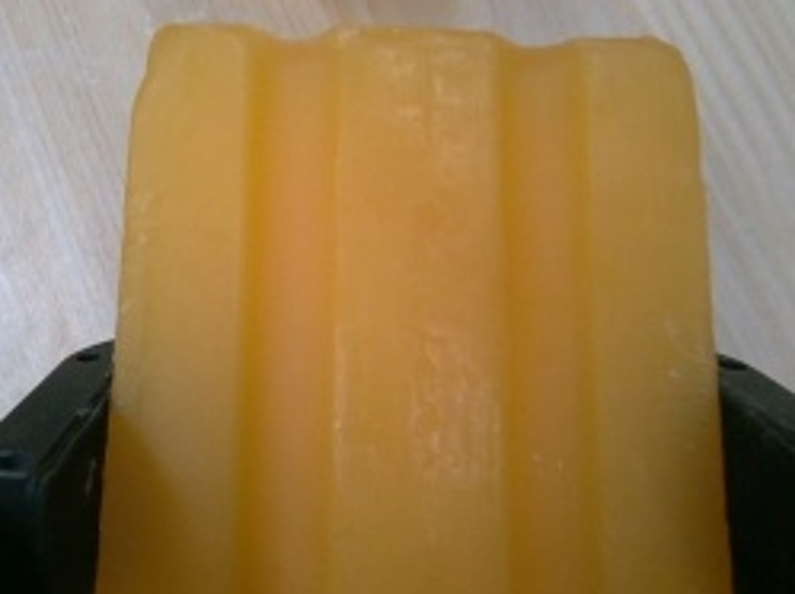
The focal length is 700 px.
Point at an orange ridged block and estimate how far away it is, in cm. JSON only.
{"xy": [416, 493], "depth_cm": 7.3}
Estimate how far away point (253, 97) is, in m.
0.08
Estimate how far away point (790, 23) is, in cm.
17.1
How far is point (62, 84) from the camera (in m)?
0.17
